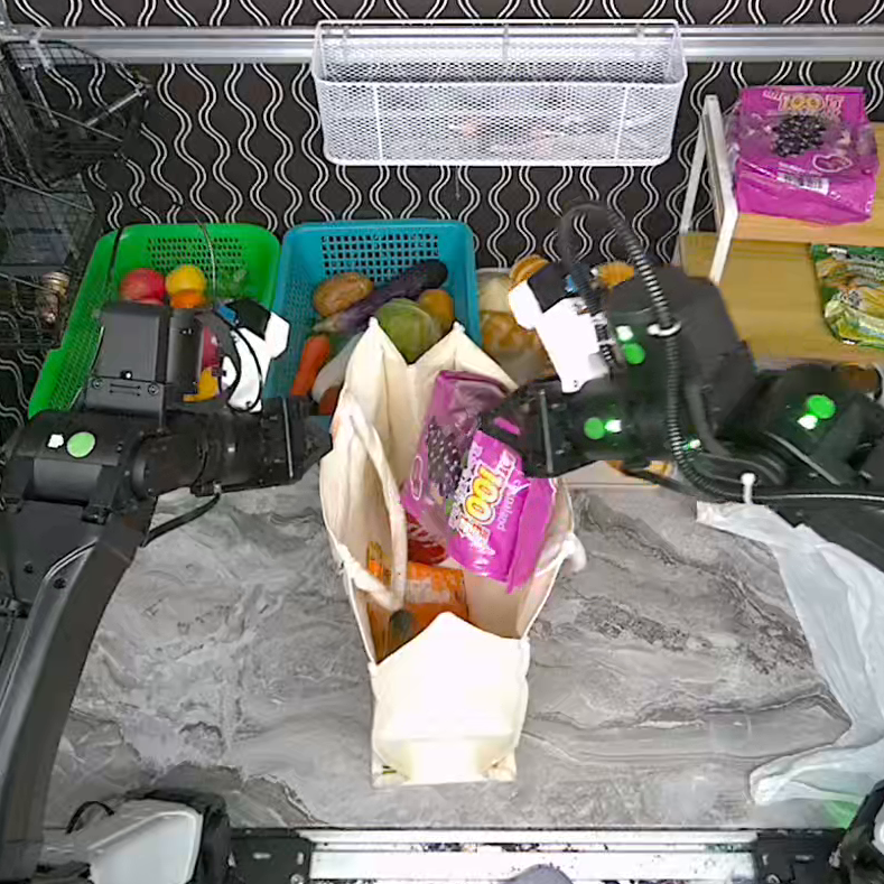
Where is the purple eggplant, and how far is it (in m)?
(429, 275), 1.160 m
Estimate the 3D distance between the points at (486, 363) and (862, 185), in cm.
39.4
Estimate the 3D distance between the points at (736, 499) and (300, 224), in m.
0.87
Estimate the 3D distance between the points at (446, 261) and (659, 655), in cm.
59.8
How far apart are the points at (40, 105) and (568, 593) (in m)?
0.86
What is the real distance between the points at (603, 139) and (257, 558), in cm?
61.5
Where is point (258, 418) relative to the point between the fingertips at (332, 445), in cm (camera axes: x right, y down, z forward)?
-4.1, -2.7, -9.0
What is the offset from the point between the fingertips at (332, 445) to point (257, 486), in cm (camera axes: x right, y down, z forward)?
-4.1, 2.4, -9.1
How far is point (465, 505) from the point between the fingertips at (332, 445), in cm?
13.4
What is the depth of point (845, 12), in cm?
94.7
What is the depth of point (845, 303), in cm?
96.0
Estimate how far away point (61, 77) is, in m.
1.01
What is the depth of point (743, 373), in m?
0.51
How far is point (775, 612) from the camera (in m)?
0.93
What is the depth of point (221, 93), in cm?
103.6
